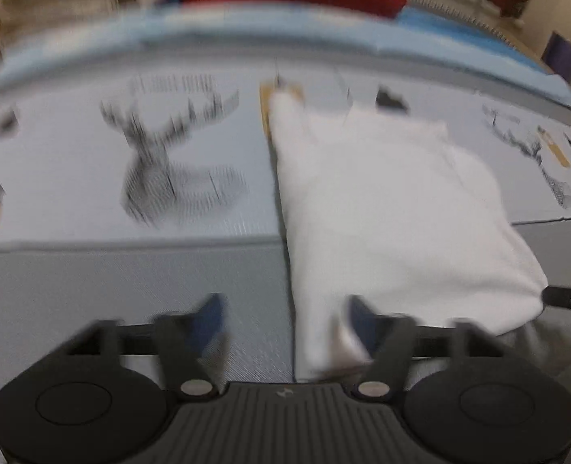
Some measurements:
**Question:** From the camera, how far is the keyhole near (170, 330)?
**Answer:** no keyhole in view

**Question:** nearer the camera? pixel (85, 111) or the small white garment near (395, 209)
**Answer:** the small white garment near (395, 209)

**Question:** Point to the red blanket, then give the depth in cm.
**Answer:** not found

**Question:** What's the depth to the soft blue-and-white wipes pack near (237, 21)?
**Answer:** not found

